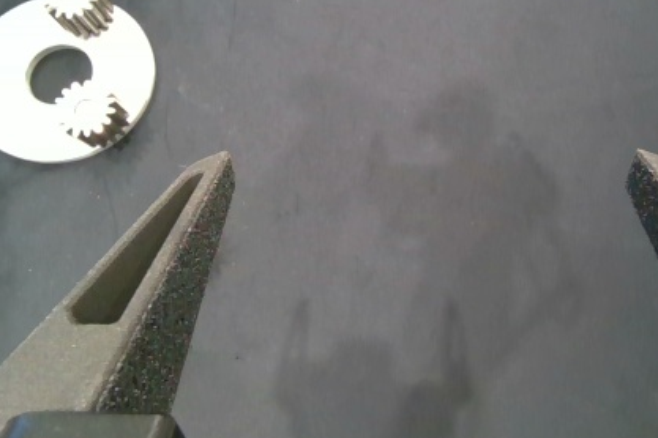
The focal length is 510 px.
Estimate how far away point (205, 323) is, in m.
0.36
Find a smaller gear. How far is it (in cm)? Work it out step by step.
Location: (95, 117)
Edges: (77, 137), (104, 91)
Size in pixels = sqrt((104 - 77)^2 + (137 - 91)^2) = 53 px
Actual size: about 3.8 cm
Distance from the camera = focal length * actual size / size in pixels = 510 * 3.8 / 53 = 36.6 cm
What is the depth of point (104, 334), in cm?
7.4
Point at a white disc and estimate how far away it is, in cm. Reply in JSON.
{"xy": [14, 120], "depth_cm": 37.8}
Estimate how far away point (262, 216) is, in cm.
37.9
